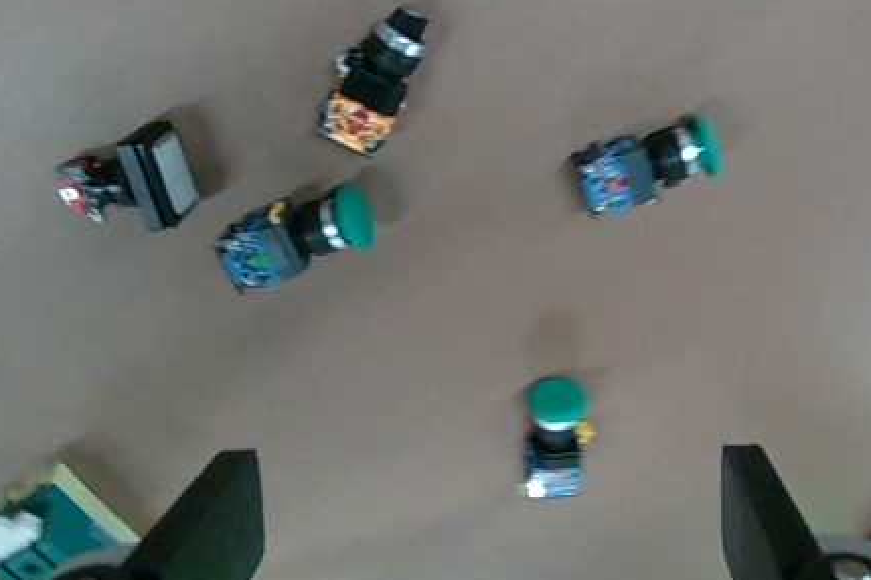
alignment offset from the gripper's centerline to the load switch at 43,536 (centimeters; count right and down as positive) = (-28, 18)
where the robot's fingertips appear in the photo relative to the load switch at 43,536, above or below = above
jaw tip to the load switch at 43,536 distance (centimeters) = 43
